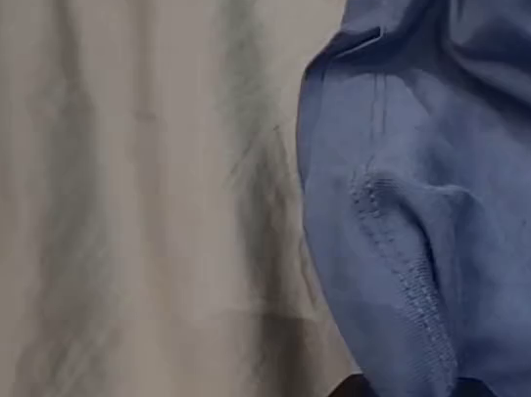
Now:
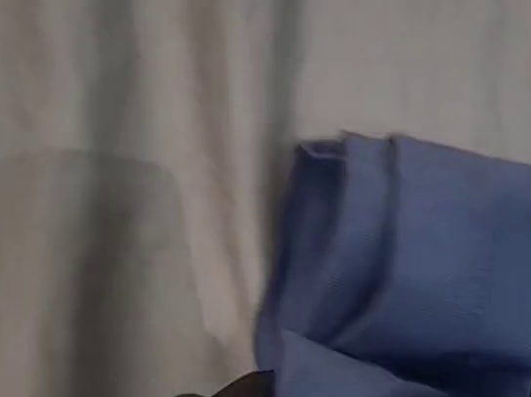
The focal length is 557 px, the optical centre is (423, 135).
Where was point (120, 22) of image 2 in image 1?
[77, 164]
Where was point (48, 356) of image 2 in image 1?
out of view
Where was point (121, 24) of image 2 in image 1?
[79, 166]
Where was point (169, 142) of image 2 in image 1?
[113, 261]
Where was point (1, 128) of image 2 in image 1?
out of view
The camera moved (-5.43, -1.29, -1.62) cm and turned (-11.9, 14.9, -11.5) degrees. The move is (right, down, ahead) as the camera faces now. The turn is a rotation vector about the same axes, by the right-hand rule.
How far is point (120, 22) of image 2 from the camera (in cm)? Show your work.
In image 1: (77, 164)
Lens distortion: too large to triangulate
Depth by eye ≈ 12.5 cm
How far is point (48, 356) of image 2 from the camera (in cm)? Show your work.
In image 1: out of view, so can't triangulate
Depth by eye ≈ 9.1 cm
